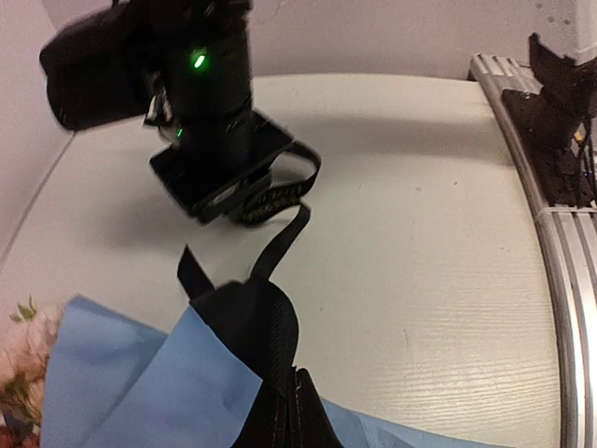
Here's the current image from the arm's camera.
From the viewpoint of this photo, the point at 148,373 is 19.2 centimeters away.
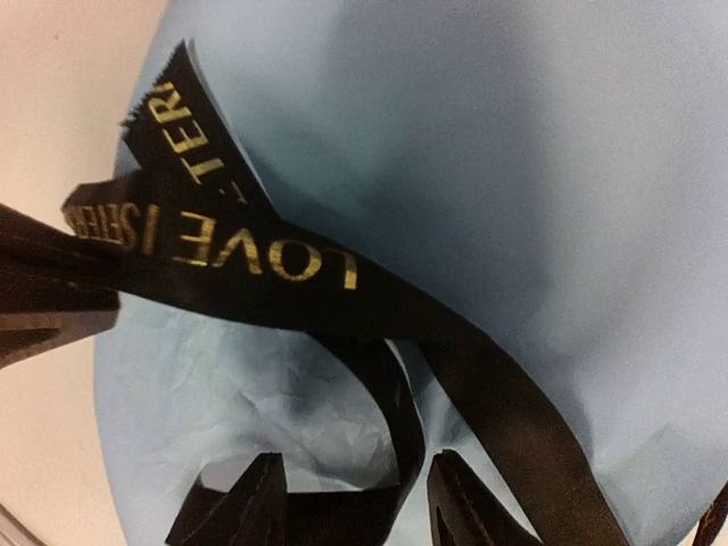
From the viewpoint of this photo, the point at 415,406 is 9.6 centimeters away.
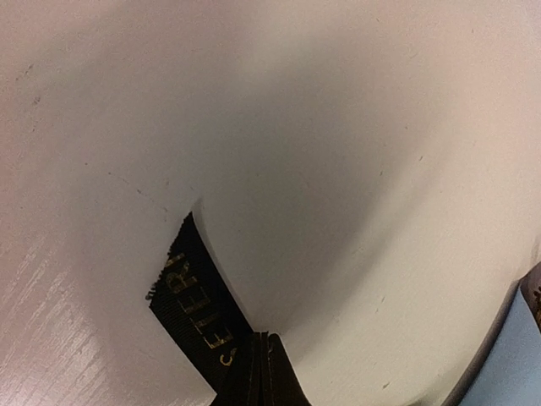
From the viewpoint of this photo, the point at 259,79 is 8.7 centimeters away.
